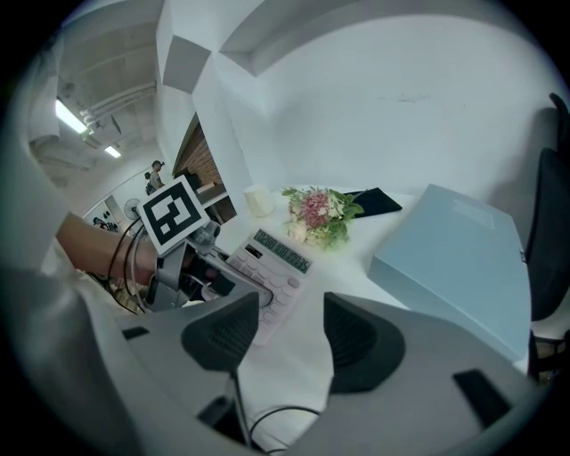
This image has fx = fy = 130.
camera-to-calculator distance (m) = 0.197
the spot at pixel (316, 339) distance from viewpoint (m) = 0.143
